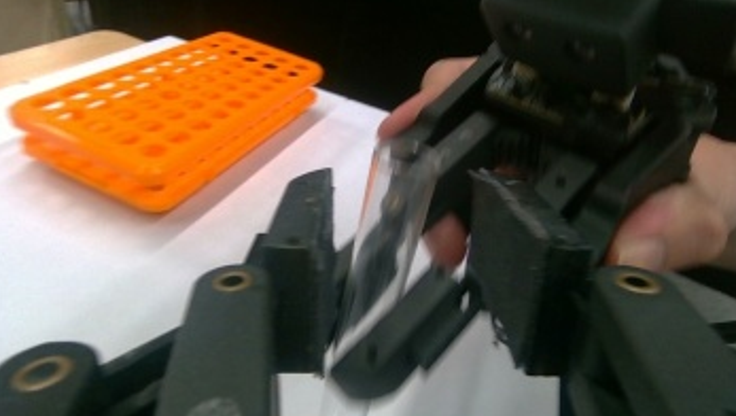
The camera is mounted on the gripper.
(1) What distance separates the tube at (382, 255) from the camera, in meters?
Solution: 0.109 meters
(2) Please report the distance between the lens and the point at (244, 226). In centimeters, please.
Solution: 32.3 centimeters
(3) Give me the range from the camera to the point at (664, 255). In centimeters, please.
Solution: 12.5 centimeters
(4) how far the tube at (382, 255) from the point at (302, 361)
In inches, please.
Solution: 1.4 inches
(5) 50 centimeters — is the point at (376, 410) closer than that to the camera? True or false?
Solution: true
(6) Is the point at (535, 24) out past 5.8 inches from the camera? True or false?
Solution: false
